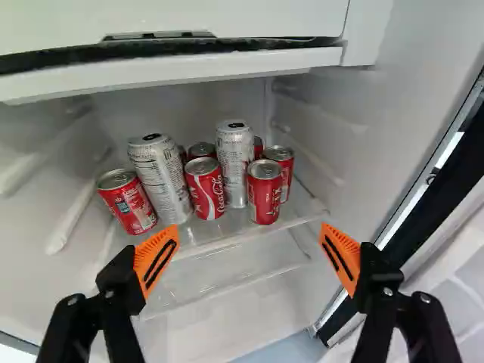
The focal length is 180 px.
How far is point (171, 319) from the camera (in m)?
0.514
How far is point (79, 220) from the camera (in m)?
0.256
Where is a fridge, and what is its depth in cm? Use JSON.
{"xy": [360, 85], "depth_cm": 22.4}
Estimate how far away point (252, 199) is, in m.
0.298
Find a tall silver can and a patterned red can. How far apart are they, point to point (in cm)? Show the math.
Tall silver can: pixel (153, 154), depth ≈ 24.2 cm
Patterned red can: pixel (119, 188), depth ≈ 25.6 cm
Gap in the image plane ≈ 7.3 cm
Depth gap = 25.6 - 24.2 = 1.4 cm
Distance = √(gap in the image plane² + depth gap²) = √(7.3² + 1.4²) = 7.4 cm
